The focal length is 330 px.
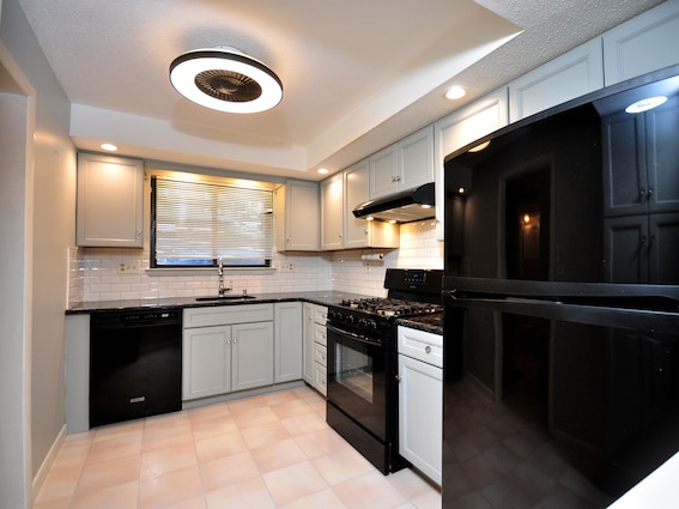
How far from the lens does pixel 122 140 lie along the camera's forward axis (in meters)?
2.77

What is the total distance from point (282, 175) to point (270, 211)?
524 millimetres

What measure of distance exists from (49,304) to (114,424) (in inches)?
46.2

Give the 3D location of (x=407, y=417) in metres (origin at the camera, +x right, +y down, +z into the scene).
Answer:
(0.41, 0.97, 1.94)

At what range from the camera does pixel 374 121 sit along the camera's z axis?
2381 millimetres

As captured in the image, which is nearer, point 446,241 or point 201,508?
point 446,241

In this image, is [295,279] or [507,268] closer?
[507,268]

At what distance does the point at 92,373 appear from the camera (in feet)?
8.71

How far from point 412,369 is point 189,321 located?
2028 millimetres

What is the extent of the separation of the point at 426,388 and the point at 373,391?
0.45 metres

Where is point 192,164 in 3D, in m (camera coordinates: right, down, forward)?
(-1.45, -0.89, 3.34)

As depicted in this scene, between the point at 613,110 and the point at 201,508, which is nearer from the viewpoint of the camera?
the point at 613,110

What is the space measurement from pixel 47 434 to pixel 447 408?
8.09 ft

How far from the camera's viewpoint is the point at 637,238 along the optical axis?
2.41 feet

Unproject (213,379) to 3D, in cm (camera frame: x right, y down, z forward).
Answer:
(-113, 113, 303)

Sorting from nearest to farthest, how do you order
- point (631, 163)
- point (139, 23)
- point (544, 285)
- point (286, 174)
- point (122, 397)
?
point (631, 163) → point (544, 285) → point (139, 23) → point (122, 397) → point (286, 174)

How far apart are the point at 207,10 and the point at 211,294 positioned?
2.68 meters

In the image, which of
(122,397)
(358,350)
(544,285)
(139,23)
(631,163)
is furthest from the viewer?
(122,397)

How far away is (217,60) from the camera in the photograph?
5.52 ft

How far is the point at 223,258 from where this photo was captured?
3744 mm

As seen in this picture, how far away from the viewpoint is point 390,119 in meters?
2.24

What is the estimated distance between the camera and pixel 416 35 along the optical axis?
69.9 inches

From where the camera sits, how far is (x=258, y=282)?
389 centimetres
